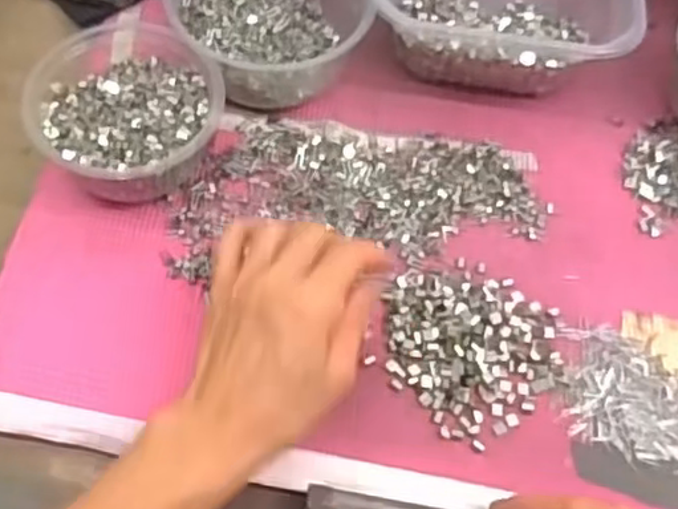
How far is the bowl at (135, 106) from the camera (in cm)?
49.4
